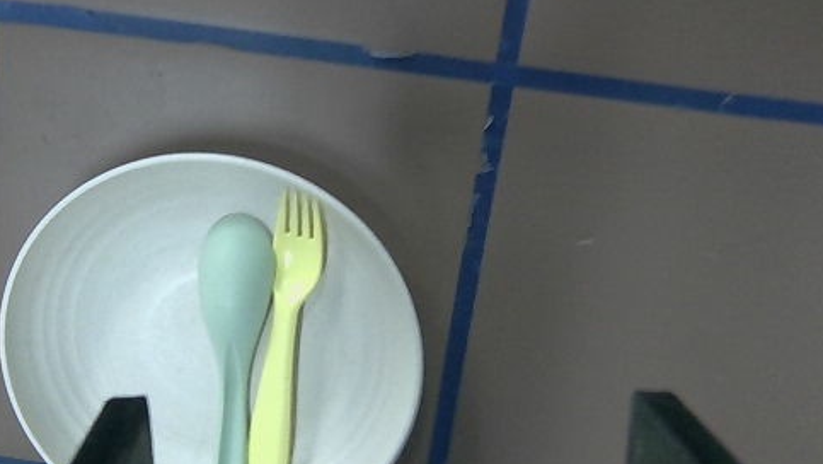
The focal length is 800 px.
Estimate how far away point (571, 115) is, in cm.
36.2
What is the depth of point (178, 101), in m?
0.369
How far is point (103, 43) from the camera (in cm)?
36.2
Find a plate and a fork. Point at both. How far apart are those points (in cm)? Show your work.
Plate: at (99, 316), depth: about 39.3 cm
Fork: at (300, 222), depth: about 37.1 cm
Difference in the image plane: about 11.0 cm
Depth difference = 39.3 - 37.1 = 2.2 cm
Total distance = sqrt(difference in the image plane^2 + depth difference^2) = sqrt(11.0^2 + 2.2^2) = 11.2 cm
